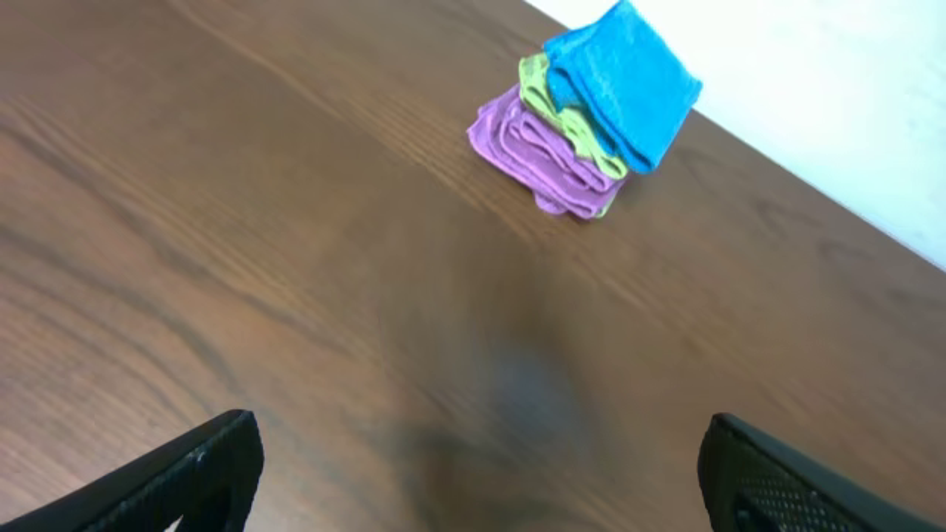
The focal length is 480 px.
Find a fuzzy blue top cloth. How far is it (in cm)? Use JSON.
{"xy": [618, 76], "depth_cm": 40.9}
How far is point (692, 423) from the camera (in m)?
0.406
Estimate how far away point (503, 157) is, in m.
0.454
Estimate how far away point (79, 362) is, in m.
0.302
